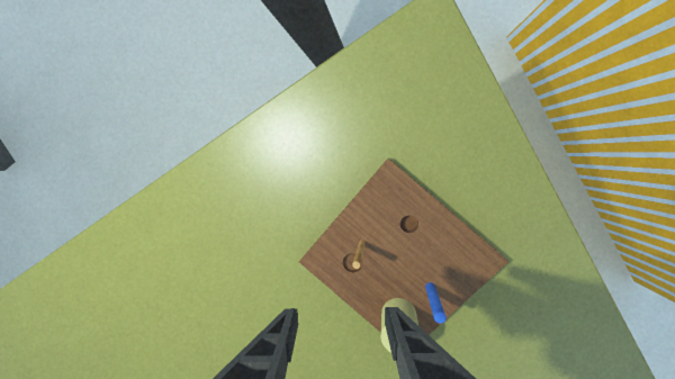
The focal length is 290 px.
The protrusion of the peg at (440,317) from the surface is 56 millimetres.
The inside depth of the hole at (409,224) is 10 millimetres.
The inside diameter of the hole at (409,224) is 18 millimetres.
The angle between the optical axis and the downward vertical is 12°.
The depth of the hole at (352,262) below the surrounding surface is 7 millimetres.
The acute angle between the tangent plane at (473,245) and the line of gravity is 90°.
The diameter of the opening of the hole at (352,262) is 21 millimetres.
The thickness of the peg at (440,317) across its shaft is 10 millimetres.
